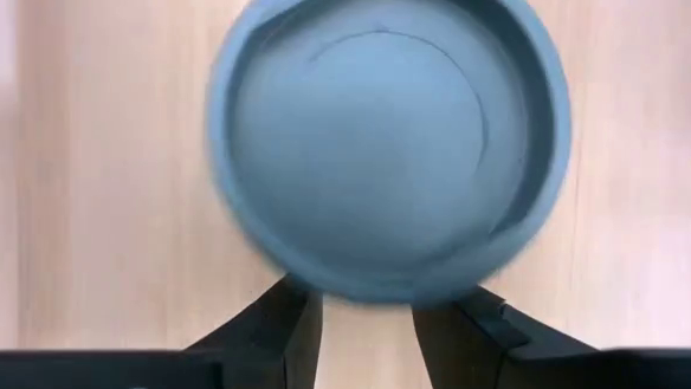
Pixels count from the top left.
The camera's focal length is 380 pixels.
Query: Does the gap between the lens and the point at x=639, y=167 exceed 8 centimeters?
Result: Yep
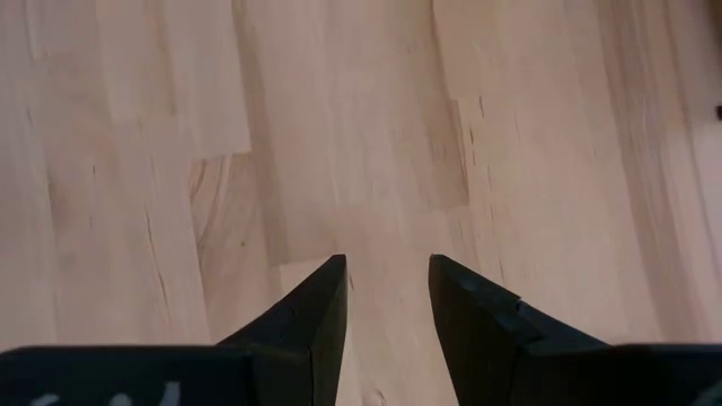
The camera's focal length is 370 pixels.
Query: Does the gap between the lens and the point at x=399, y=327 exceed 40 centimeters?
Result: Nope
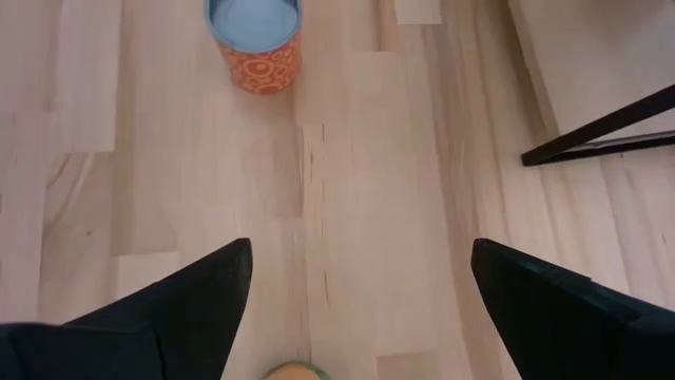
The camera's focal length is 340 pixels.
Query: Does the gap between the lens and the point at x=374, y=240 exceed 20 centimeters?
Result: Yep
